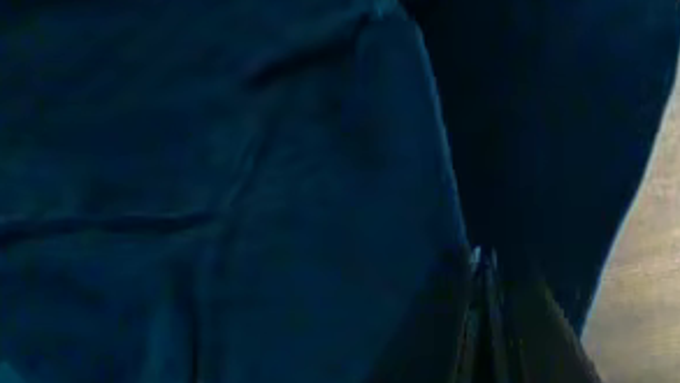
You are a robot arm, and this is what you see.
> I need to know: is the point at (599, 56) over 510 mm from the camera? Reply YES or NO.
NO
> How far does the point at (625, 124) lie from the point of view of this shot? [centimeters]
Roughly 26.0 cm
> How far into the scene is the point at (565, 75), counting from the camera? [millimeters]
Roughly 264 mm
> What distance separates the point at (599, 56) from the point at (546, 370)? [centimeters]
Roughly 22.1 cm
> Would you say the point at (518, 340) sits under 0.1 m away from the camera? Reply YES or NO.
YES
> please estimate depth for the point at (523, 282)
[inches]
Roughly 3.2 in
